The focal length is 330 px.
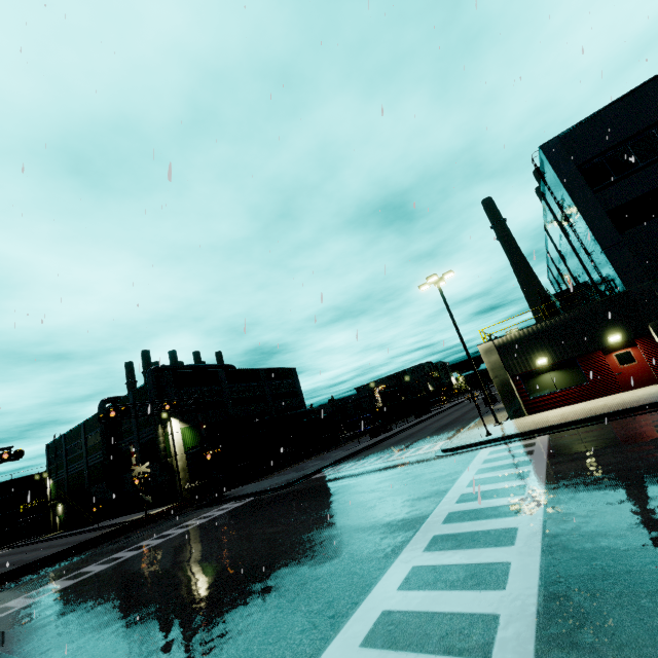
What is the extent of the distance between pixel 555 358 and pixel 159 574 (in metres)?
21.8

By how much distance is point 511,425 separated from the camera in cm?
1820

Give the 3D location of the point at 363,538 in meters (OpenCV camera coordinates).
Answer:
(0.94, 5.70, 8.97)

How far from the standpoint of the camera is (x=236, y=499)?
25.3 meters

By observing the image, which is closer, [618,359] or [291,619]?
[291,619]

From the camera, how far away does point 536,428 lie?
49.3ft

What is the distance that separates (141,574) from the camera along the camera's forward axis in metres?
12.5

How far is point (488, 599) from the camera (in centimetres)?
488

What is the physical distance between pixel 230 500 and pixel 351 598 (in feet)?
75.0

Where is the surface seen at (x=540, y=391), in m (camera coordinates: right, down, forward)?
(12.61, 3.71, 19.64)

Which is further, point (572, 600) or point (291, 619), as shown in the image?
point (291, 619)

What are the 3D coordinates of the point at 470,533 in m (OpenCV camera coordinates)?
(3.12, 4.50, 7.25)

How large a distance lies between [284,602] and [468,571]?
3.75 metres

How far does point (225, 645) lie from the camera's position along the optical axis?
5.88m

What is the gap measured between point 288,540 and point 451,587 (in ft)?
22.9

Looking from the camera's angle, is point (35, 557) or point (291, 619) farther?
point (35, 557)

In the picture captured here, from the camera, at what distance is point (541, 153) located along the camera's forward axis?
20.6 metres

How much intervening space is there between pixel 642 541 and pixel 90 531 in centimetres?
5081

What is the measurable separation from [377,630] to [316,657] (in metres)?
0.97

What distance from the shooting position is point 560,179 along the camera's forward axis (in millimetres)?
19547

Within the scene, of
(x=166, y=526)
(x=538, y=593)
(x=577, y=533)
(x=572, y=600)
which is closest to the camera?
(x=572, y=600)

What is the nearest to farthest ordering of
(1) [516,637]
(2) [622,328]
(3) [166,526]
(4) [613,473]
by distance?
(1) [516,637] < (4) [613,473] < (2) [622,328] < (3) [166,526]

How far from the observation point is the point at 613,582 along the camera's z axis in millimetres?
4438
